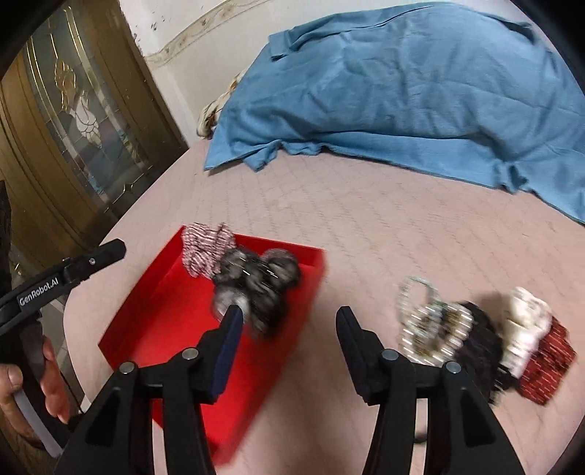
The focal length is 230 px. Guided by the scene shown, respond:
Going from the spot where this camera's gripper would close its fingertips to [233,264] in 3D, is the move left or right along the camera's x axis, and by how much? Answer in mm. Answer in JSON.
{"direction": "left", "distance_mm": 58}

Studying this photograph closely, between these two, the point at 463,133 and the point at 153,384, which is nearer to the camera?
the point at 153,384

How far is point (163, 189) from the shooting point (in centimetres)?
57.6

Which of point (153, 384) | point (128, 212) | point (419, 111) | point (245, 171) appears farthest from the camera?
point (128, 212)

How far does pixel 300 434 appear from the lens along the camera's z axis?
14.4cm

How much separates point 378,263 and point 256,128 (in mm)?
429

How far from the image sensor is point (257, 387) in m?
0.179

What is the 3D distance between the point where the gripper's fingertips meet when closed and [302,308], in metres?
0.074

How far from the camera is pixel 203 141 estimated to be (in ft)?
2.341

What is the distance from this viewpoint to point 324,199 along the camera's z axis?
33.4cm

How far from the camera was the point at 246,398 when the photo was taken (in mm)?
174

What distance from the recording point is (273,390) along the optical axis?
0.179 m

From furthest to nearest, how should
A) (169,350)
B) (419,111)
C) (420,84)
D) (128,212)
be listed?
(128,212), (419,111), (420,84), (169,350)

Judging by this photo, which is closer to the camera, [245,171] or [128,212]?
[245,171]

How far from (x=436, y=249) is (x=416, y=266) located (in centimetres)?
3.8

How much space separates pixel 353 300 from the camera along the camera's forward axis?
21.9 centimetres

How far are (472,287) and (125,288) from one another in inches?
20.46

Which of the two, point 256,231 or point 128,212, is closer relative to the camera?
point 256,231

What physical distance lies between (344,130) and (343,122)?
23 mm

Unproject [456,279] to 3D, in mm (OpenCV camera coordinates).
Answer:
(182, 29, 193)

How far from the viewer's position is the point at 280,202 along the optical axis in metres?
0.360

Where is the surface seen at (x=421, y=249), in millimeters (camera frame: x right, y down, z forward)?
(155, -3, 231)

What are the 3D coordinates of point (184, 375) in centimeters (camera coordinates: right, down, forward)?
(-3.6, 4.2, 6.3)

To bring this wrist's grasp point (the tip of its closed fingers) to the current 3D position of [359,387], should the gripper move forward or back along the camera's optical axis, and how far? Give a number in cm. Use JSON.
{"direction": "back", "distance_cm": 5.7}

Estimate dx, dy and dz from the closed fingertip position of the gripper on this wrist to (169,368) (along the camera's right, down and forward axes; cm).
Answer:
(-4.4, 0.5, -6.5)

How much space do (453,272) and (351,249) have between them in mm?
126

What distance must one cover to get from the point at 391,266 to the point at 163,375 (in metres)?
0.233
